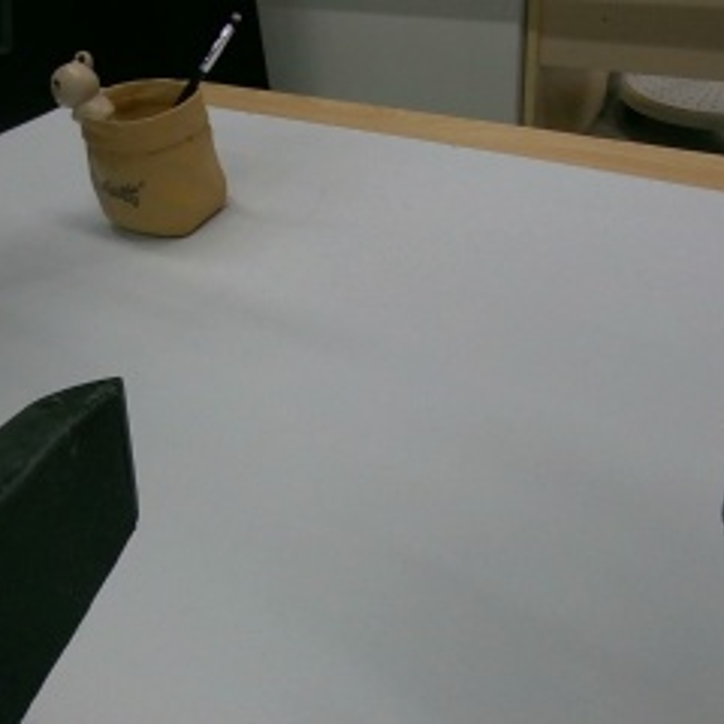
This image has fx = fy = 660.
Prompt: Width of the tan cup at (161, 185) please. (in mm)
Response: roughly 78 millimetres

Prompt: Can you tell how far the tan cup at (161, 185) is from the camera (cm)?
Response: roughly 39.3 centimetres

